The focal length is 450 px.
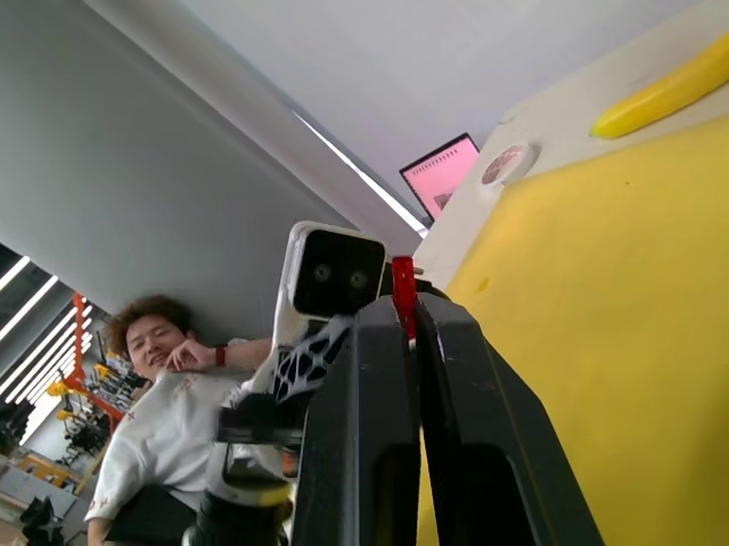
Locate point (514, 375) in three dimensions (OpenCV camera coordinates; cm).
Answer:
(2.3, 1.7, 6.9)

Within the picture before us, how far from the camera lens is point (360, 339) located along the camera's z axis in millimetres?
74

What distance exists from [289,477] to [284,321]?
0.229ft

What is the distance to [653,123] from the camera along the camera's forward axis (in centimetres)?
46.2

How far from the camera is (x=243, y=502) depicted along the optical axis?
0.279 metres

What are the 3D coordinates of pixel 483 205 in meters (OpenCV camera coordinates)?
(0.181, -0.092, 0.681)

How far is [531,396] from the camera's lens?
6.6 centimetres

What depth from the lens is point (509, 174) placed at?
25.74 inches

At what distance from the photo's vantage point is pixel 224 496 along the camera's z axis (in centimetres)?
27.9

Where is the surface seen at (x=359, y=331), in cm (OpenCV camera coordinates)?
(-0.1, 1.1, 7.6)

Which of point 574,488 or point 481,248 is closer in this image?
point 574,488

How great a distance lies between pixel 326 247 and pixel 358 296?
0.095 ft

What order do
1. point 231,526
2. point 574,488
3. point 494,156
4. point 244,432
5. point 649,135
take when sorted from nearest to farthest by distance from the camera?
point 574,488 → point 244,432 → point 231,526 → point 649,135 → point 494,156

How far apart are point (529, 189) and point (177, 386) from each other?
3.161 feet

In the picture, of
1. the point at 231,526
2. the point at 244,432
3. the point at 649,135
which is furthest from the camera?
the point at 649,135

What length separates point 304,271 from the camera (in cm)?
21.3

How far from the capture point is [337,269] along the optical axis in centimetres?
21.8

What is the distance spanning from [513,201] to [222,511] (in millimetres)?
484

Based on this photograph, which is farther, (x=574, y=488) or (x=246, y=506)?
(x=246, y=506)

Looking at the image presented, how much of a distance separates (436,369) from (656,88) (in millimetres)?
512

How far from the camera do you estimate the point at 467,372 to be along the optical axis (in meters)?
0.067

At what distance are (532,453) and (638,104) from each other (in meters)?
0.518
